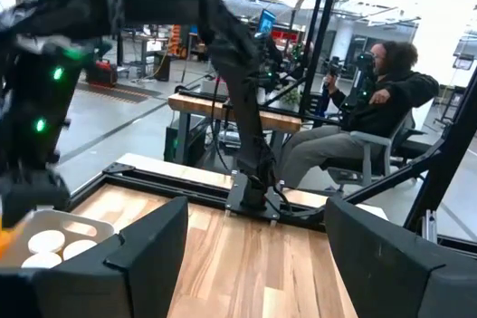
Prompt: Depth reading at the white cap located at (47, 241)?
Response: About 41.8 cm.

Prompt: Find the true width of the white cap located at (47, 241).
Response: About 4.9 cm.

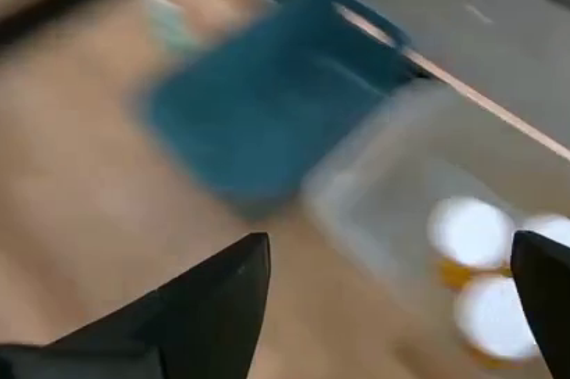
Prompt: Depth reading at the white cap located at (470, 226)?
Response: About 28.2 cm.

Prompt: Find the true width of the teal bin located at (250, 111).
Response: About 12.9 cm.

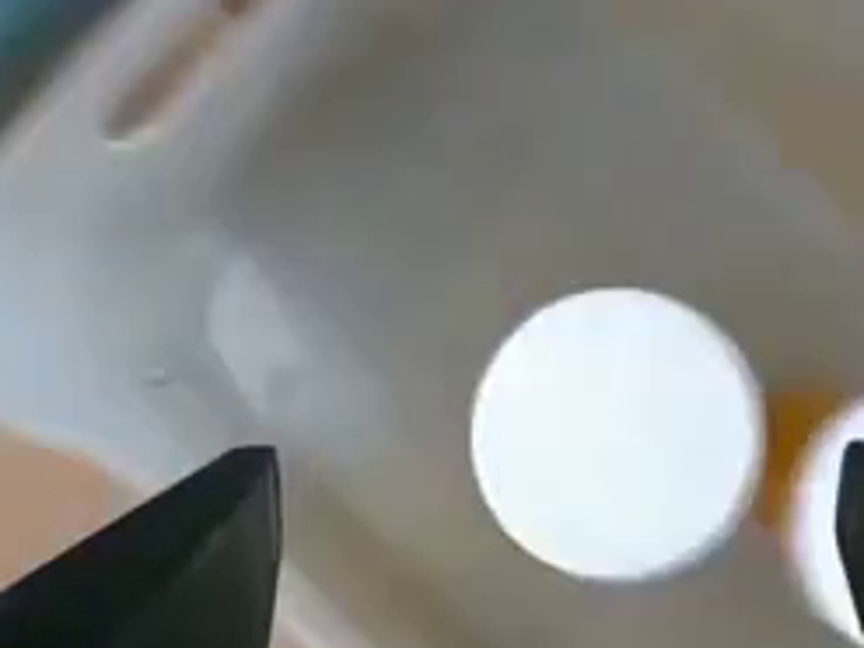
Prompt: Depth reading at the white bin?
Response: About 24.5 cm.

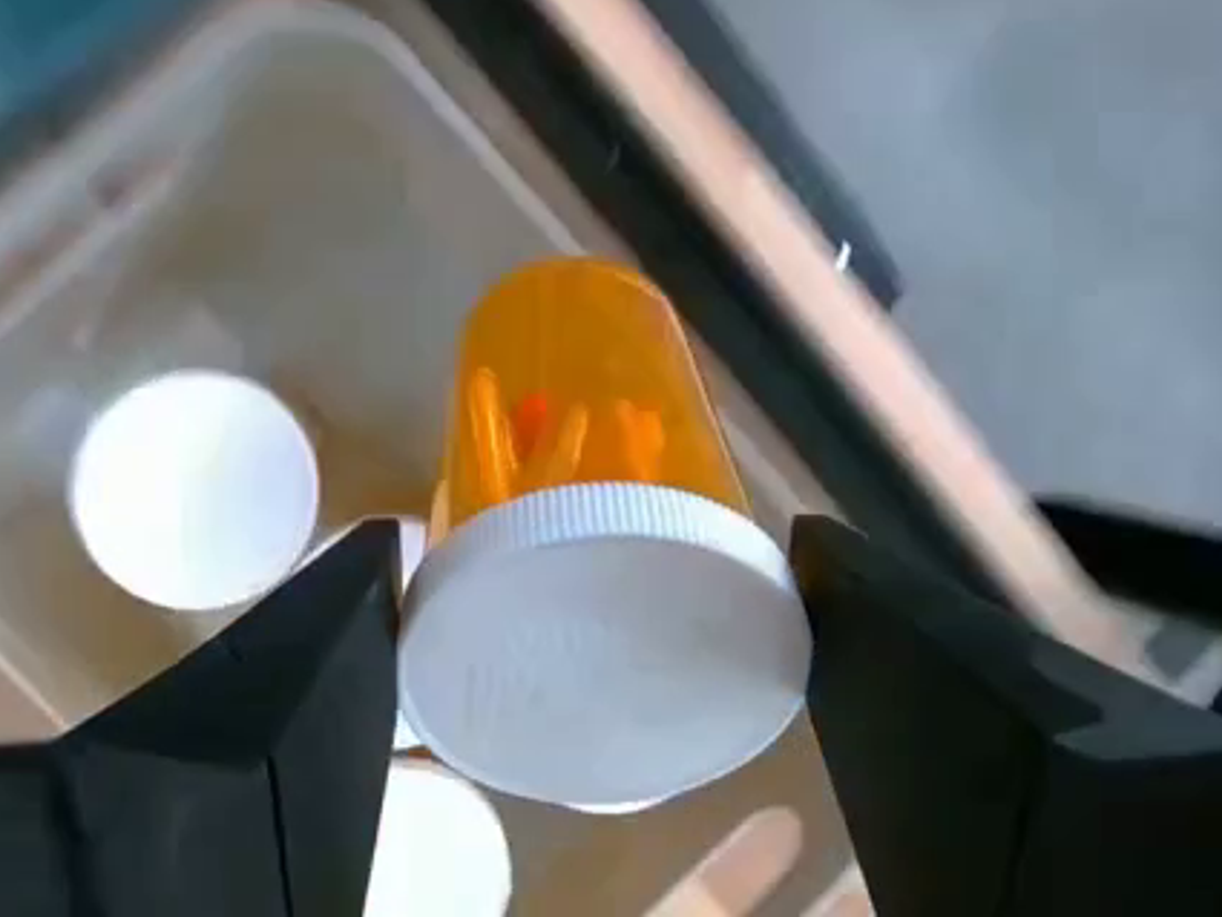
Prompt: Depth reading at the white cap located at (605, 642)?
Response: About 9.7 cm.

